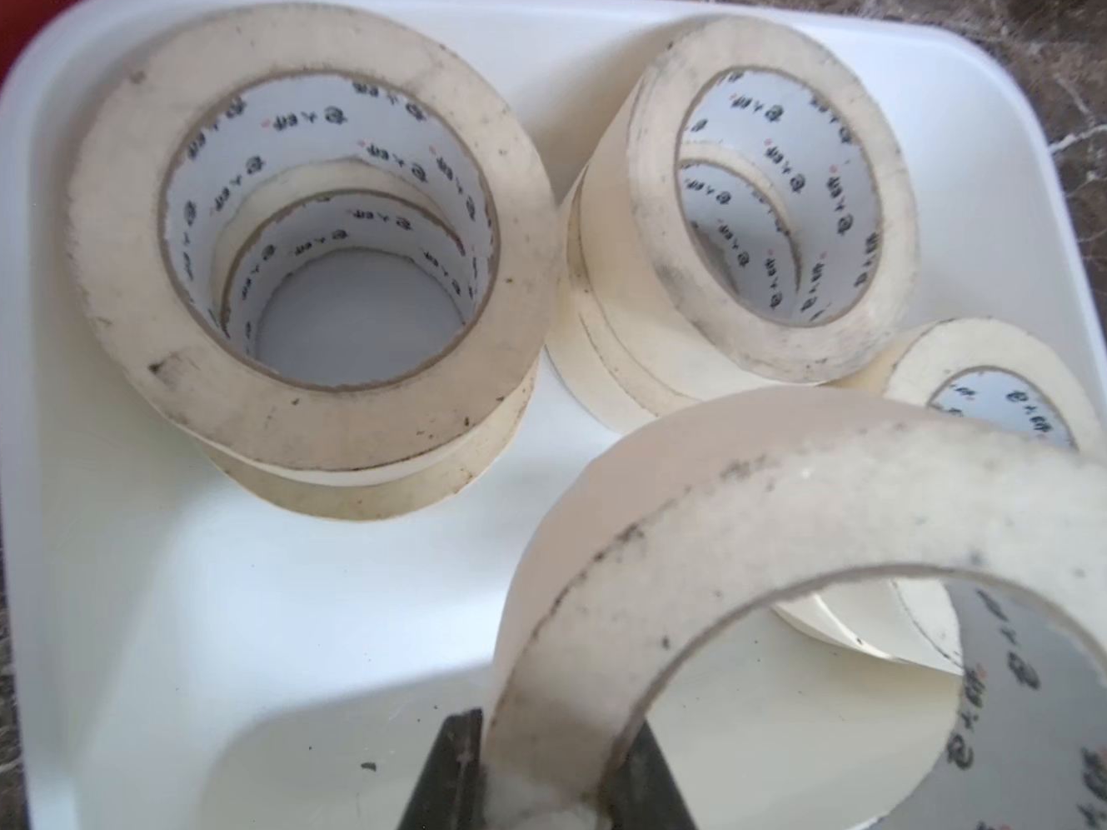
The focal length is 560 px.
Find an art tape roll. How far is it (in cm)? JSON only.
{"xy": [301, 134], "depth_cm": 16.2}
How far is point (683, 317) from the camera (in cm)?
15.9
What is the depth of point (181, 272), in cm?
13.4
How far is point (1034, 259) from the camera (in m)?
0.231
